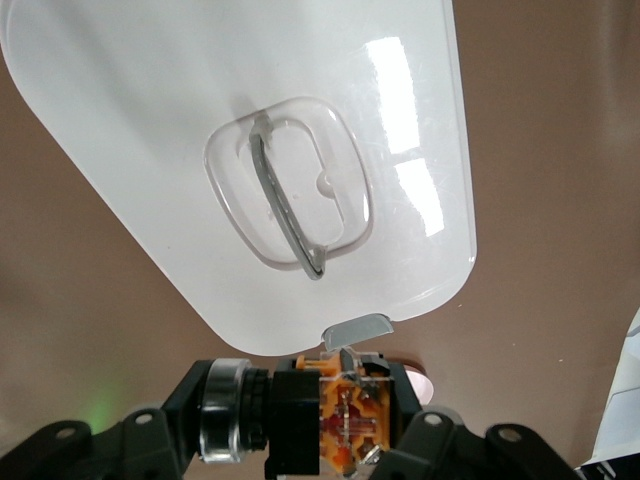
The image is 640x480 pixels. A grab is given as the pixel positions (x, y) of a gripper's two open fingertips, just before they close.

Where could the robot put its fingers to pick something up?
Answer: [[263, 217], [306, 199]]

